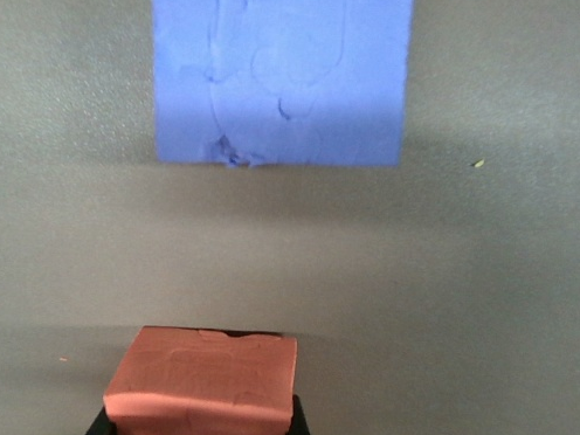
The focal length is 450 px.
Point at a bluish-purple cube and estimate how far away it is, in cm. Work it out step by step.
Position in the image: (278, 73)
Opposite edges: (153, 71), (406, 71)
Apparent span = 406 - 153 = 253 px
True span ≈ 6.1 cm
Depth = focal length * true span / apparent span = 450 * 6.1 / 253 = 10.8 cm
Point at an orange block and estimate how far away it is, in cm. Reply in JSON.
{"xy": [200, 412], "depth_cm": 13.6}
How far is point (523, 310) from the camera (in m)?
0.184
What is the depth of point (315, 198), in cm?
17.4
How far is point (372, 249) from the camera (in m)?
0.178
